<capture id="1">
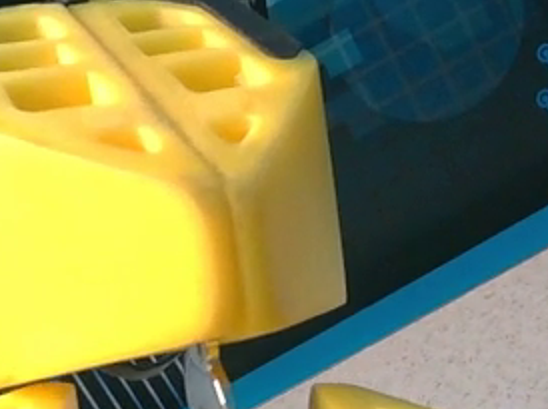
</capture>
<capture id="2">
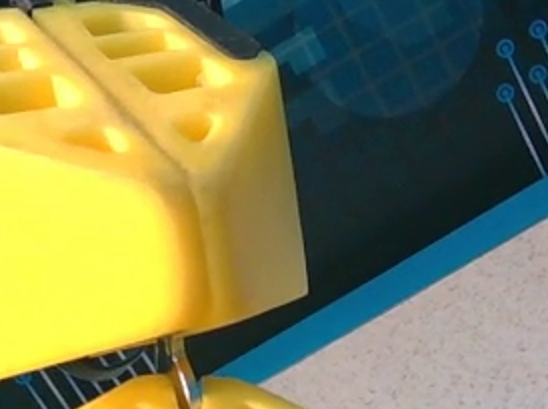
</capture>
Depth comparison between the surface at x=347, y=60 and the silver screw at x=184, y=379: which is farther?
surface at x=347, y=60

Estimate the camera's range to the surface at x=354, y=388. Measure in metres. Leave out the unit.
0.650

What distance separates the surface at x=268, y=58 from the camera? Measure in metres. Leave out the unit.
0.106

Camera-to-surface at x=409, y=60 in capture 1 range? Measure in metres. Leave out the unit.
0.738

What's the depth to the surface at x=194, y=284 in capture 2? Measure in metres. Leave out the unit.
0.076

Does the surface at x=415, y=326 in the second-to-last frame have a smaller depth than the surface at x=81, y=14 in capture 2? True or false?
False

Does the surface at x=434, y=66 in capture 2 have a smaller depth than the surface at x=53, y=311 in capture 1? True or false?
False

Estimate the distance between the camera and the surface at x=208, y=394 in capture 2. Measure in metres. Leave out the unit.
0.087

